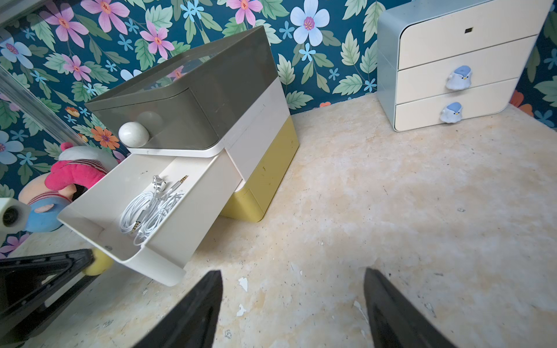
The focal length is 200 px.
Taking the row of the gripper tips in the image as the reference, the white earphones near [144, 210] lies above it.
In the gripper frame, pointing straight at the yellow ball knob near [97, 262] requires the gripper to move down.
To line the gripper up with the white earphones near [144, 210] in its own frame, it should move 0.196 m to the left and 0.077 m down.
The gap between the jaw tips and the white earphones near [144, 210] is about 0.258 m.
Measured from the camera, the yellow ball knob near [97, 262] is 0.211 m away.
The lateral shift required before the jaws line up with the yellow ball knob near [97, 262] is 0.207 m to the left.
